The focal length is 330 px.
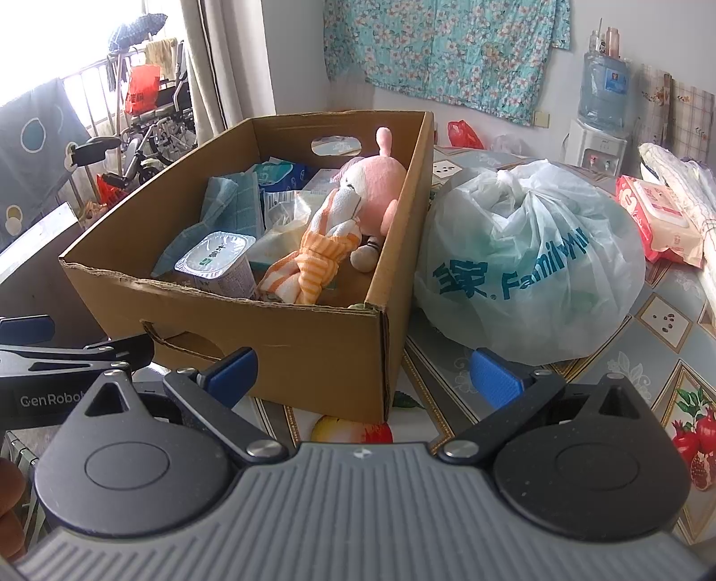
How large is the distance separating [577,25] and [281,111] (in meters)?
1.679

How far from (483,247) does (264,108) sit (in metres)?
1.616

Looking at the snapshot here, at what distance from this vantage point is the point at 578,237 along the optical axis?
220 millimetres

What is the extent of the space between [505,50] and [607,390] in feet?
6.376

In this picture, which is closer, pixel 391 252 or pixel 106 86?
pixel 391 252

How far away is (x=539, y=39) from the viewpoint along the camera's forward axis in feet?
4.181

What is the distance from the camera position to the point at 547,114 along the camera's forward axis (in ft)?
5.018

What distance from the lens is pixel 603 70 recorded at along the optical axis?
106.4 centimetres

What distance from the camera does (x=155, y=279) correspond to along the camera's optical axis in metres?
0.306

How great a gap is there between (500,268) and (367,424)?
0.141 metres

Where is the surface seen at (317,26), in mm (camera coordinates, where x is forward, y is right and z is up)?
(1583, -264, 1465)

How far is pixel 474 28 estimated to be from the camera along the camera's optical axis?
54.22 inches

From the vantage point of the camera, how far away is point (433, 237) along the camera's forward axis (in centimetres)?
25.7

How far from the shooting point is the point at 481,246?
23.0cm

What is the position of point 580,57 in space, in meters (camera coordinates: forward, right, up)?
(1.234, 1.178, 1.164)

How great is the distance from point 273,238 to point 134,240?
0.150 meters

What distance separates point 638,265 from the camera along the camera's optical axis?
0.219m

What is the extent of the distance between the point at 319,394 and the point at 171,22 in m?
3.207

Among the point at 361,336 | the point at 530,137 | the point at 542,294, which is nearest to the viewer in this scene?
the point at 361,336

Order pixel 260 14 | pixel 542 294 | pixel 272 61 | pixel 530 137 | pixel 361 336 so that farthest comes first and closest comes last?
1. pixel 530 137
2. pixel 272 61
3. pixel 260 14
4. pixel 542 294
5. pixel 361 336

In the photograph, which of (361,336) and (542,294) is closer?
(361,336)

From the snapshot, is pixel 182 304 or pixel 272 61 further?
pixel 272 61

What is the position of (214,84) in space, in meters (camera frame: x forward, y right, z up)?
(1.391, -0.746, 0.960)
